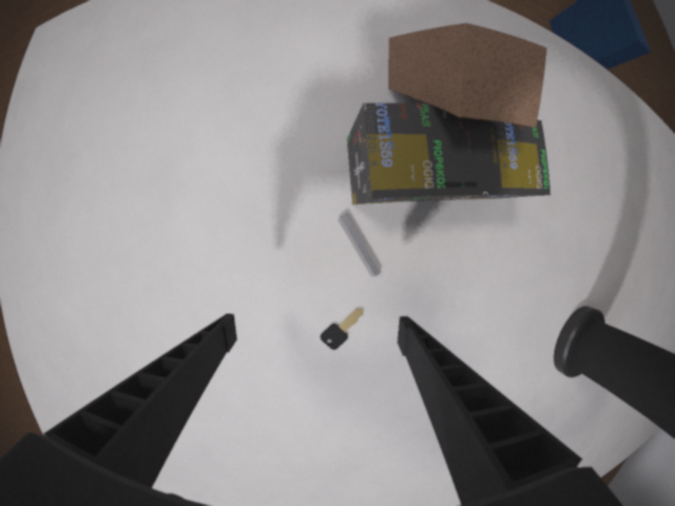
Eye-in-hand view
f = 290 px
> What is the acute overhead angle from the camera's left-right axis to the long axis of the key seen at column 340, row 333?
45 deg
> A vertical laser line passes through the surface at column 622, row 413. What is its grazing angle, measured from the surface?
90 deg
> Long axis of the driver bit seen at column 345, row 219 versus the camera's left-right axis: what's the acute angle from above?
59 deg
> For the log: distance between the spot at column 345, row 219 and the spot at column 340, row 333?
9.0 centimetres
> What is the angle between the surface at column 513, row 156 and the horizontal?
0 deg
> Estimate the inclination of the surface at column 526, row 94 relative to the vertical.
60 deg
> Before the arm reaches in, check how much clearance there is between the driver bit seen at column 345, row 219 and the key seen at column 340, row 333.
2.7 centimetres
